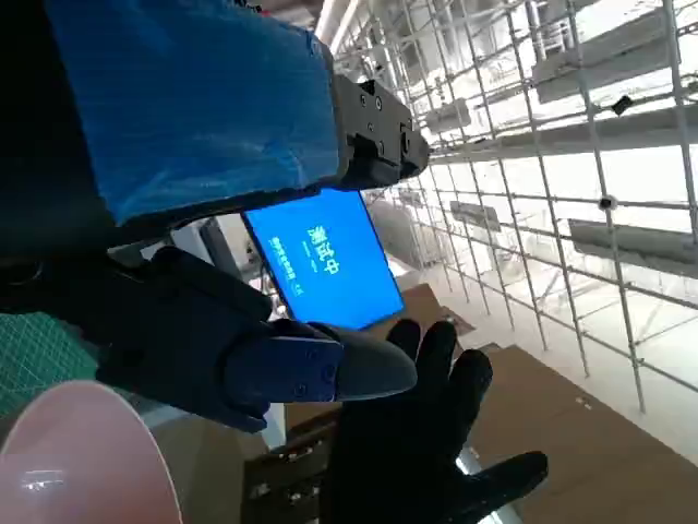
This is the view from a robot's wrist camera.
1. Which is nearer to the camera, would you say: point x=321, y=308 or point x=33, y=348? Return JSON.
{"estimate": "point x=33, y=348"}
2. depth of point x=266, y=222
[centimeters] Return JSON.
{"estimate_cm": 124}
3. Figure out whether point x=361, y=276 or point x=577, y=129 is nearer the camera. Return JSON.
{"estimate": "point x=361, y=276"}
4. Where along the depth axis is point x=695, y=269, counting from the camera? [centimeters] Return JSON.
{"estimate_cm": 257}
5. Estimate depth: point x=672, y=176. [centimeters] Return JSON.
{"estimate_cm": 251}
